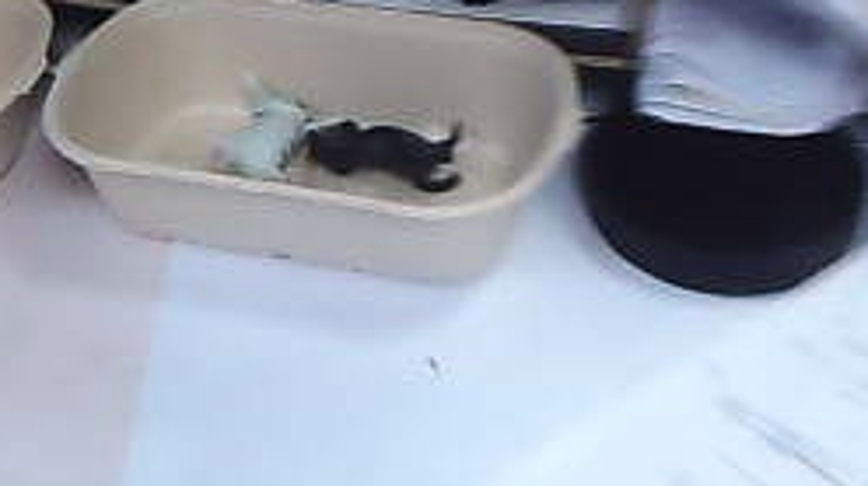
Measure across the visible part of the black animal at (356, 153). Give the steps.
True span ≈ 5.6 cm
Endpoints: (305, 150), (451, 159)
Span in the image = √((451 - 305)² + (159 - 150)²) = 146 px
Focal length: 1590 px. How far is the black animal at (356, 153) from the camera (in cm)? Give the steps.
Distance from the camera = focal length · true span / span in the image = 1590 · 5.6 / 146 = 61.0 cm
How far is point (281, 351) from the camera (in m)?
0.537
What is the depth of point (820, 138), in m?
0.586
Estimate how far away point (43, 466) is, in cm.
50.0
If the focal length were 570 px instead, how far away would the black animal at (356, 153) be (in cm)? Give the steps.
Distance from the camera = focal length · true span / span in the image = 570 · 5.6 / 146 = 21.9 cm
